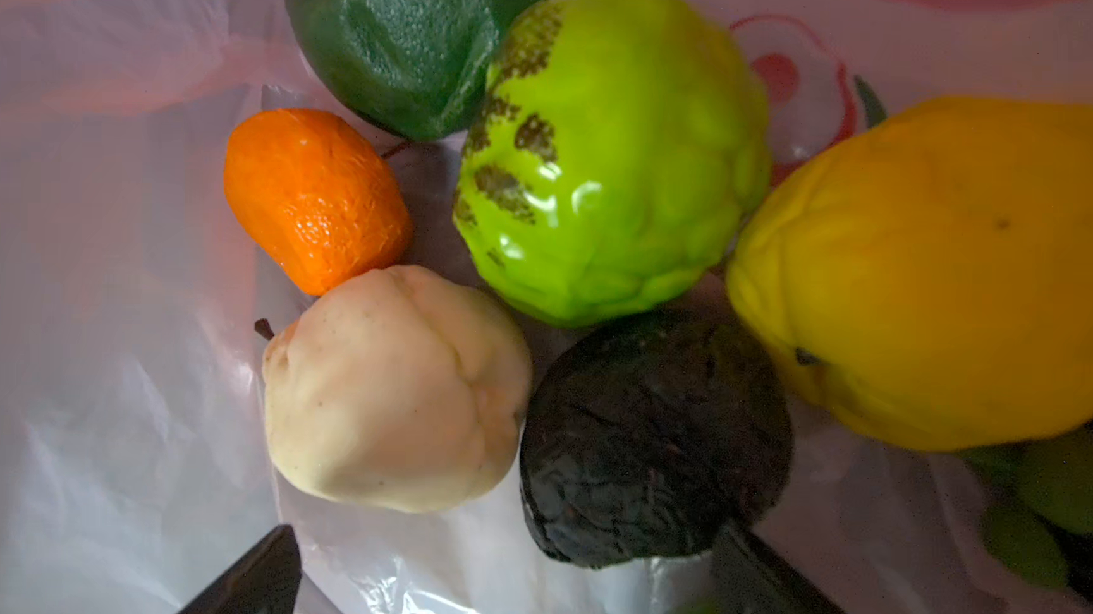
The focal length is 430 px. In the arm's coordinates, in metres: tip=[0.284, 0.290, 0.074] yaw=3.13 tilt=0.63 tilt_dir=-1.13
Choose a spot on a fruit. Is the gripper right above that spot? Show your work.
Fruit: pixel (616, 150)
Where the gripper would land: (513, 522)
Gap right in the image ≈ 0.028 m
Gap up in the image ≈ 0.078 m
Image right, in the arm's axes = (cos(yaw), sin(yaw)) = (cos(3.13), sin(3.13)) = (-1.000, 0.012)
Image up, in the arm's axes = (-sin(yaw), cos(yaw)) = (-0.012, -1.000)
Move = gap right * image right + gap up * image up = 0.028 * (-1.000, 0.012) + 0.078 * (-0.012, -1.000) = (-0.029, -0.078) m
New position = tip + move = (0.284, 0.290) + (-0.029, -0.078) = (0.255, 0.212) m
Distance to move = sqrt((-0.029)^2 + (-0.078)^2) = 0.083 m
Lined up (within 0.02 m)? 0.083 >= 0.02, so no
